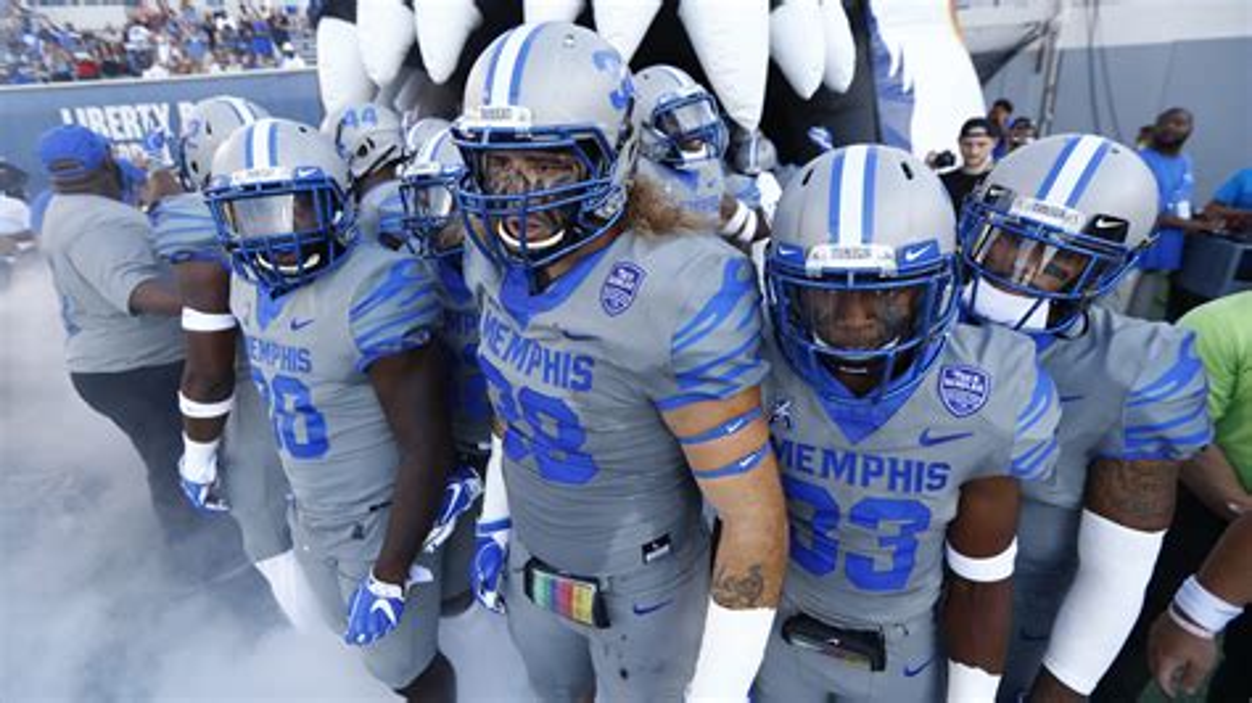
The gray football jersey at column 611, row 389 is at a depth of 128.0cm.
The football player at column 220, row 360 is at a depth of 196.8cm.
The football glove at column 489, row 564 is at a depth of 163.6cm.
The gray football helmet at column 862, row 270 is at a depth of 118.1cm.
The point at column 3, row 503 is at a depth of 284.7cm.
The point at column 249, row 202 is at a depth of 160.1cm.
